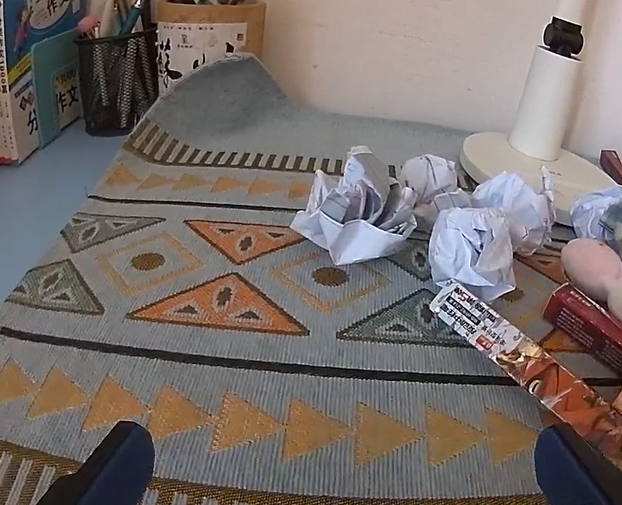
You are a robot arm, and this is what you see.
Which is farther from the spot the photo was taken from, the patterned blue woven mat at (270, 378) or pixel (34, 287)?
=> pixel (34, 287)
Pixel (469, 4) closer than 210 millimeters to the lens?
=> Nope
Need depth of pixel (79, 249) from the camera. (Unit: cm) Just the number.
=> 25
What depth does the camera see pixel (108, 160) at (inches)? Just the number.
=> 14
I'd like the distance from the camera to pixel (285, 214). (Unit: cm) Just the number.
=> 29
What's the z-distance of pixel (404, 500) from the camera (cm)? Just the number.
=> 14
